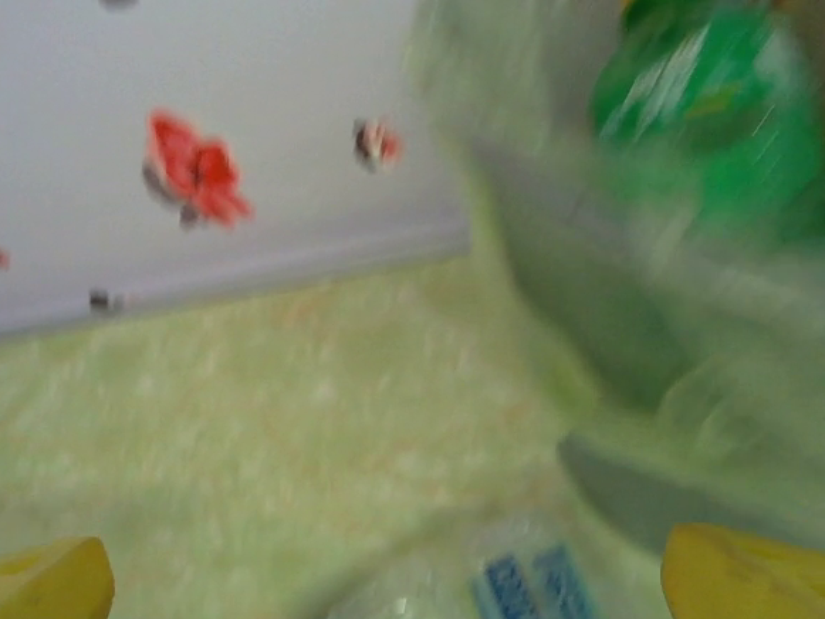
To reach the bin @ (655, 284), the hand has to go right.
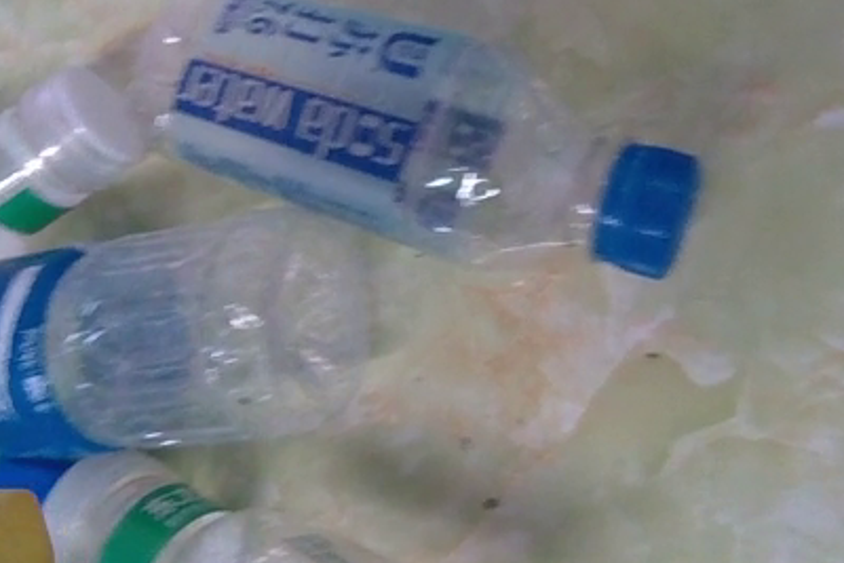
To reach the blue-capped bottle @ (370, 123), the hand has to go left.
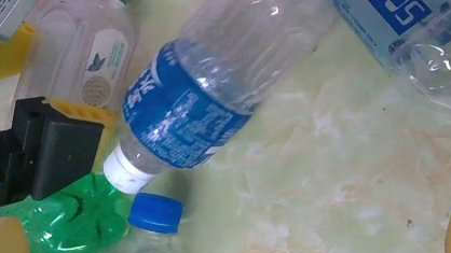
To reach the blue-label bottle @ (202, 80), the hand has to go left.
